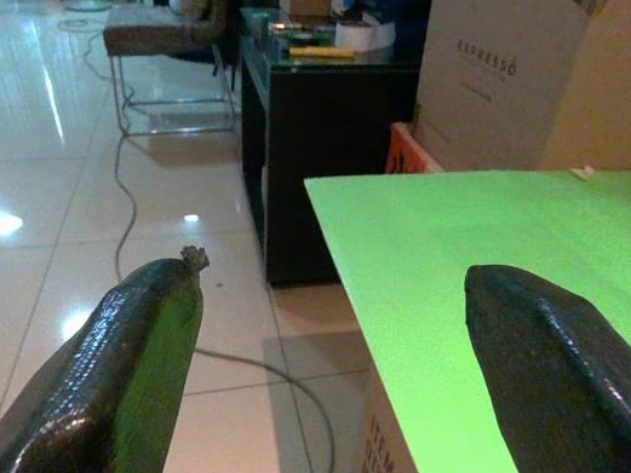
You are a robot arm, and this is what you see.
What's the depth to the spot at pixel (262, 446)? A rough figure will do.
about 856mm

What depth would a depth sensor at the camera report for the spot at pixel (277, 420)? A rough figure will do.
about 901mm

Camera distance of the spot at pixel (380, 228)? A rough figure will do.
about 465mm

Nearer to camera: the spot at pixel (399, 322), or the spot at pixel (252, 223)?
the spot at pixel (399, 322)

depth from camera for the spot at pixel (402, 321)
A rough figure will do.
about 359mm

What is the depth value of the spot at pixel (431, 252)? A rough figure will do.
about 438mm

